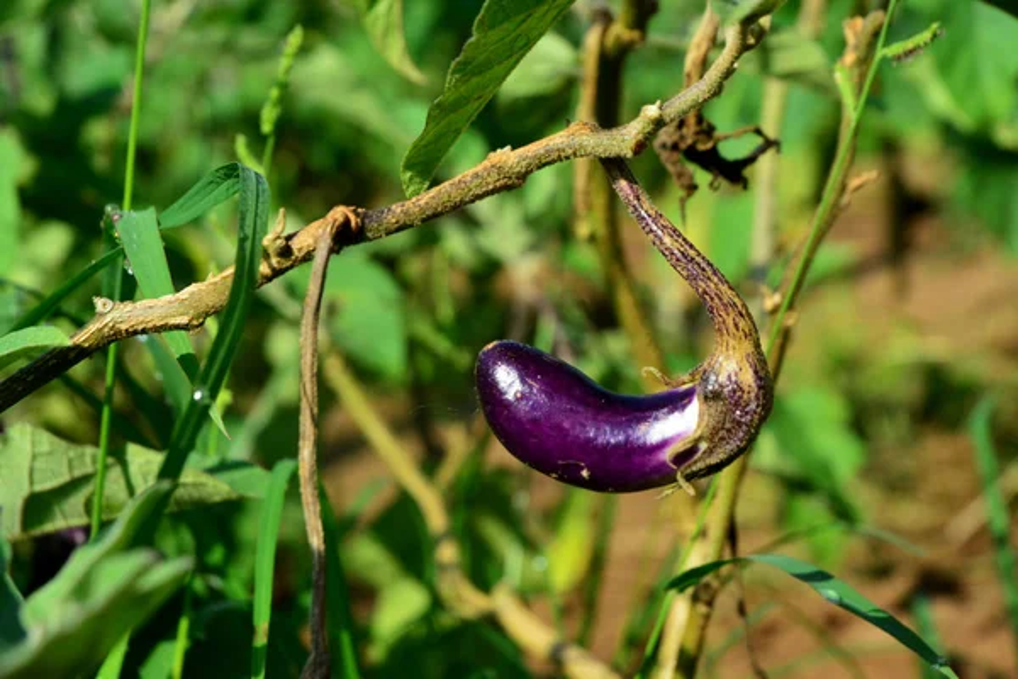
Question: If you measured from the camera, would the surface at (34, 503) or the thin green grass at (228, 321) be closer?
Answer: The thin green grass at (228, 321).

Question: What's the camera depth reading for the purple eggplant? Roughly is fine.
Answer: 63 centimeters.

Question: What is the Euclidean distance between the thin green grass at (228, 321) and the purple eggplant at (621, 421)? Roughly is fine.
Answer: 12 centimeters.

